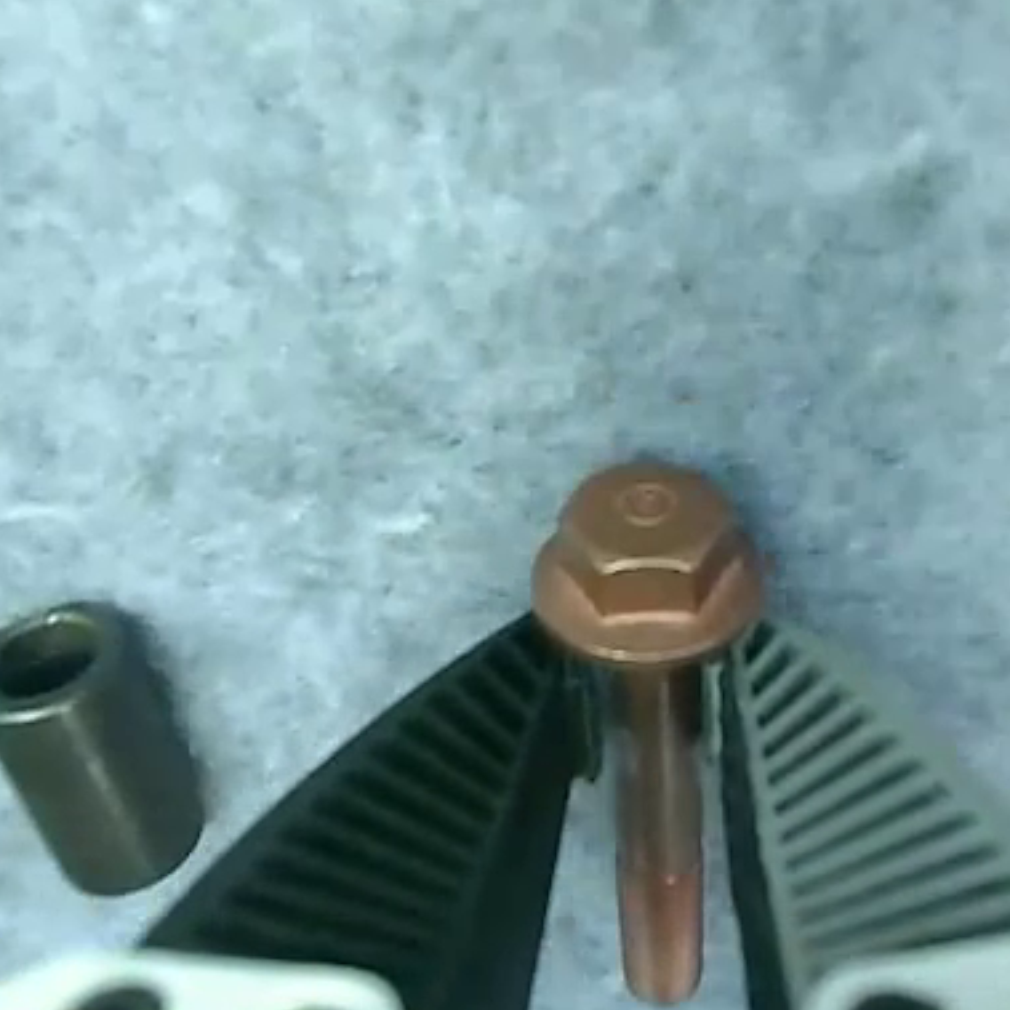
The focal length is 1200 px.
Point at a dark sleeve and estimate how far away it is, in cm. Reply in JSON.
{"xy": [81, 739], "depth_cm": 12.9}
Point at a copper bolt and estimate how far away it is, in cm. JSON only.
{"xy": [651, 606], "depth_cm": 10.1}
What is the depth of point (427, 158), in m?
0.099
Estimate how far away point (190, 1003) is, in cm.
7.5
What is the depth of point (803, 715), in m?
0.104
